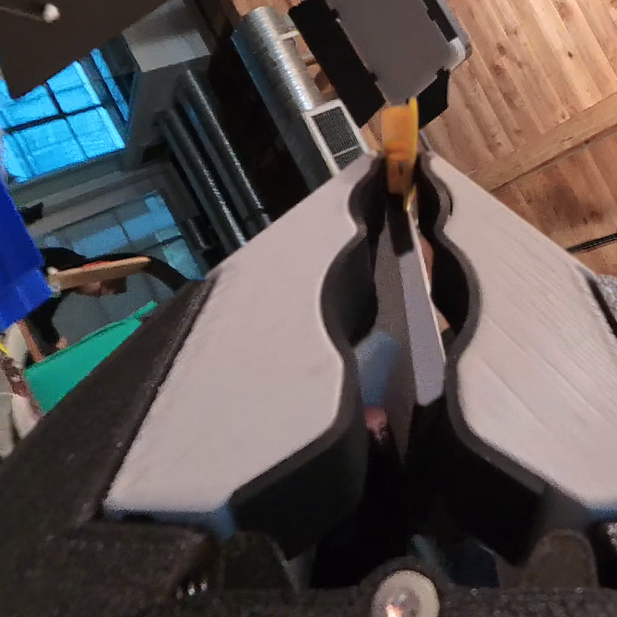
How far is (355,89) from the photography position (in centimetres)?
98.4

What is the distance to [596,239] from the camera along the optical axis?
323.9cm

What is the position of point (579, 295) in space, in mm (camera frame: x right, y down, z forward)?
(41, -2, 86)

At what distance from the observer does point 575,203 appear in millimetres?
3362

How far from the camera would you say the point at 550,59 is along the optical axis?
298.5cm

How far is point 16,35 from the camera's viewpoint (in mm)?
474

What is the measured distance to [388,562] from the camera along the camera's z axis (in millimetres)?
216

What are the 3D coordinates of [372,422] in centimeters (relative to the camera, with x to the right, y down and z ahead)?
(2.2, 3.2, 19.2)

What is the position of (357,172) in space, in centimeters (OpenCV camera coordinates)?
(1.1, -2.8, 11.9)

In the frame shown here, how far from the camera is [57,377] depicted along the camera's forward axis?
145.4cm

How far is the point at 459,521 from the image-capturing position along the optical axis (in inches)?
3.31

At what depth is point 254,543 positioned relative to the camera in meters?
0.065
